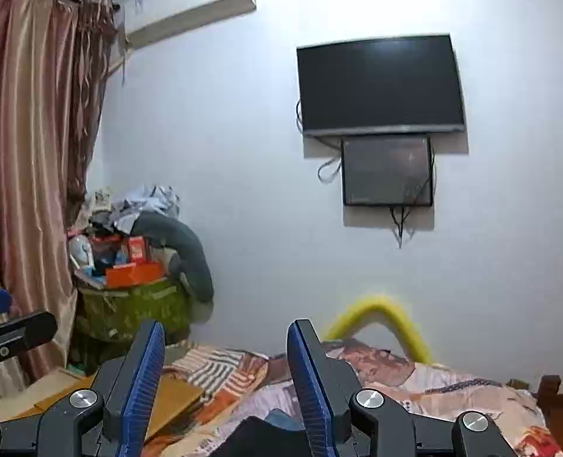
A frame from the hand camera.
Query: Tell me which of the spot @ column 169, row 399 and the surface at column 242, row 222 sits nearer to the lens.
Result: the spot @ column 169, row 399
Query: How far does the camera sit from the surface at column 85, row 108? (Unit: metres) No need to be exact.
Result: 1.9 meters
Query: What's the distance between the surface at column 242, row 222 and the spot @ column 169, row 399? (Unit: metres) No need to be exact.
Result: 1.1 meters
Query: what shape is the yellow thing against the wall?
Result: it's curved like an arch.
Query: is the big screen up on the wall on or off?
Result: looks off
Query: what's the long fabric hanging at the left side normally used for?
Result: it's normally used to cover a window and block out light.
